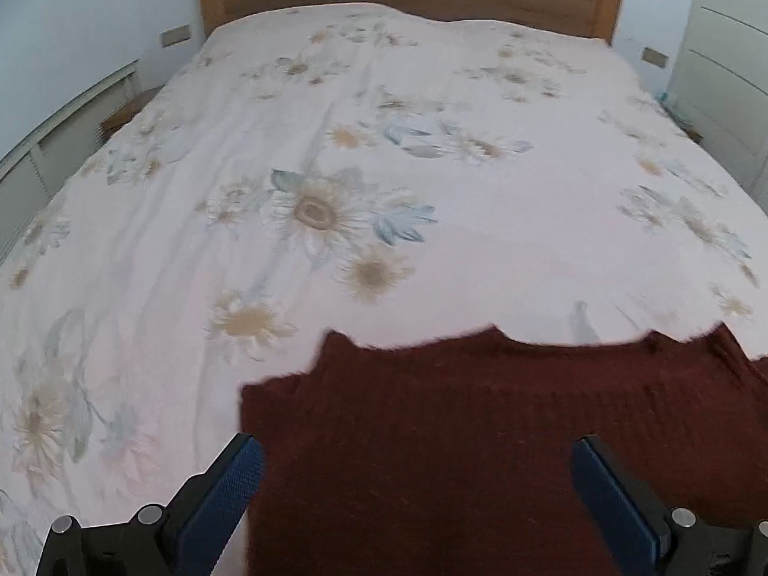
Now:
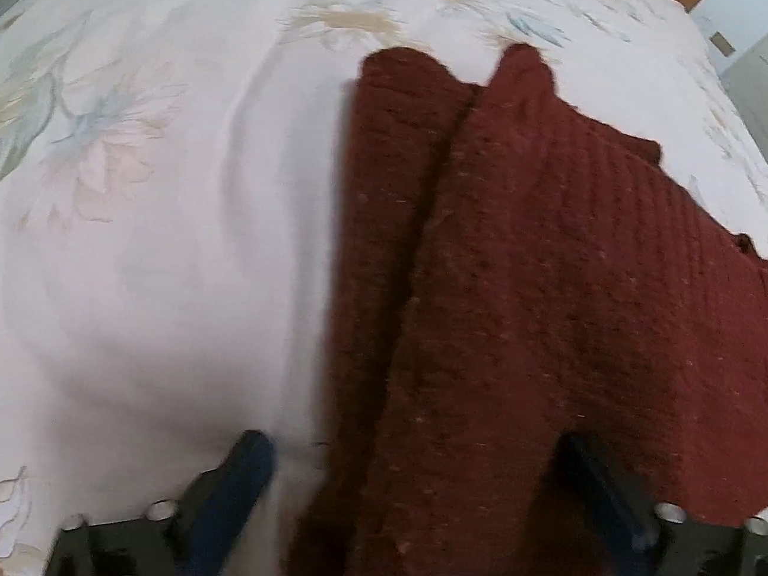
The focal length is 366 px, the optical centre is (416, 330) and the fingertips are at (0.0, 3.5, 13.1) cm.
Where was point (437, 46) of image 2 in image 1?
[301, 322]
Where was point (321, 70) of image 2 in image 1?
[226, 389]
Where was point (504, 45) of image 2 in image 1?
[361, 281]
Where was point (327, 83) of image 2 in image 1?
[230, 403]
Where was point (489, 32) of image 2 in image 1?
[351, 268]
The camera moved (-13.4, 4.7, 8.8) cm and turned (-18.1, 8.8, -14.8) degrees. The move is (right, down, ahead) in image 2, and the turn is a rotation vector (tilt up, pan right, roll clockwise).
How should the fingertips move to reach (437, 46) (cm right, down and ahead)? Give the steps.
In image 1: (301, 322)
Lens distortion: noticeable, but triangulation still works here
Corrected for the turn = (301, 322) rotated by (18.1, -8.8, 14.8) degrees = (247, 155)
Disparity in x = 247 - 437 = -190 px
Pixels from centre = 247 - 416 = -169 px
Depth = (focal length × move right - pixels from centre × move ahead) / disparity = (366 × (-13.4) - (-169) × 8.8) / (-190) = (-4904.4 - (-1487.2)) / (-190) = -3417.2 / (-190) = 18.0 cm
Right of the camera ≈ 1.3 cm
Down from the camera ≈ -18.0 cm
Offset = (right, down, depth) - fingertips = (1.3, -18.0, 18.0) - (0.0, 3.5, 13.1) = (1.3, -21.5, 4.9) cm
Between the fingers? no
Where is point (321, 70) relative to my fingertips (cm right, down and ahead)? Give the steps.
In image 1: (226, 389)
Lens distortion: too large to triangulate
Depth ≈ 14.0 cm
Right of the camera ≈ -4.6 cm
Down from the camera ≈ -12.6 cm
Offset = (right, down, depth) - fingertips = (-4.6, -12.6, 14.0) - (0.0, 3.5, 13.1) = (-4.6, -16.1, 0.9) cm
Between the fingers? no
